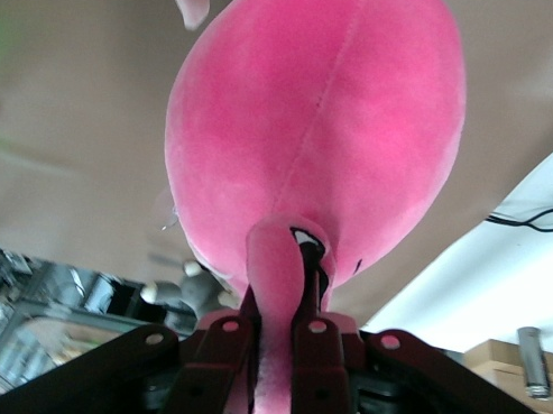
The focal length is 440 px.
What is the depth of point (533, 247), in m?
0.922
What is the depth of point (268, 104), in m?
0.171
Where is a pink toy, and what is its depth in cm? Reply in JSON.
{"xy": [316, 102], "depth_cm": 17.2}
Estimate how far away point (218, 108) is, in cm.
17.2
